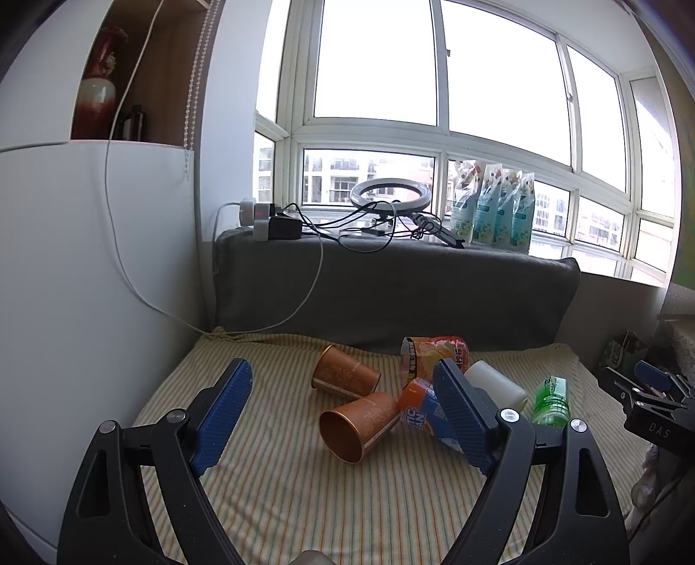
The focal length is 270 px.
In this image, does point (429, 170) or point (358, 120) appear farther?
point (429, 170)

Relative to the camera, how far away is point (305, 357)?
47.7 cm

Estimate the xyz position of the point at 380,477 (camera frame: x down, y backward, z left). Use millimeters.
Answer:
(216, -250, -43)

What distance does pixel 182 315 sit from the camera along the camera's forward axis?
47.6 centimetres

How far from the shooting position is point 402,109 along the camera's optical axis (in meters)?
1.050

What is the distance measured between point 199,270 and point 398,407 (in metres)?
0.490

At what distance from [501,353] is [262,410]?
0.469 metres

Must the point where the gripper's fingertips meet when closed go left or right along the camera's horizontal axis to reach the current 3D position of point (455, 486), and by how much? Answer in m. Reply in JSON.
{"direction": "right", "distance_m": 0.129}

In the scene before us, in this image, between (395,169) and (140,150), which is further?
(395,169)

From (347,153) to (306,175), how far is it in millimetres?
227

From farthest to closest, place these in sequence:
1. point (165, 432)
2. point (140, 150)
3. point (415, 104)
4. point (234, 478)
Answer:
1. point (415, 104)
2. point (140, 150)
3. point (234, 478)
4. point (165, 432)

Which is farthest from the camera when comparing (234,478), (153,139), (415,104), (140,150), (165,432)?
(415,104)

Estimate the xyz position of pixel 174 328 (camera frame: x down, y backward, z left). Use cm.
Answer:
(7.8, -44.8, 33.2)

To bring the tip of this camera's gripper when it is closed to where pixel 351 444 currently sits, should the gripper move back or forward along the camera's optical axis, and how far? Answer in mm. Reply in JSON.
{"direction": "forward", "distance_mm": 161}

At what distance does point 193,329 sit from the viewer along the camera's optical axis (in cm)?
51.4

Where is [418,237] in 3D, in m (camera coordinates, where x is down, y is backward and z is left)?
(-0.113, -0.559, -0.164)

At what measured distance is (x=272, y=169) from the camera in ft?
3.646

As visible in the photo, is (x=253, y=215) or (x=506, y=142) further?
(x=506, y=142)

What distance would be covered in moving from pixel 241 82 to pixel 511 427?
0.837 meters

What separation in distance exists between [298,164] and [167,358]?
1.035m

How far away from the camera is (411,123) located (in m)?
1.056

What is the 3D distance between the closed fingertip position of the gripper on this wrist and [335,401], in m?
0.279

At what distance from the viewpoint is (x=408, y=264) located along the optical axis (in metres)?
0.489

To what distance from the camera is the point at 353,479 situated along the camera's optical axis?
247 mm

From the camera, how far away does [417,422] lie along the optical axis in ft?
0.984

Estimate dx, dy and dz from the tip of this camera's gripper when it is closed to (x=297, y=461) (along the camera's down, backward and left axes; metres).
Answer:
(0.171, -0.138, 0.055)

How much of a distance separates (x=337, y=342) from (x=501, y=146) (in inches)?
50.37
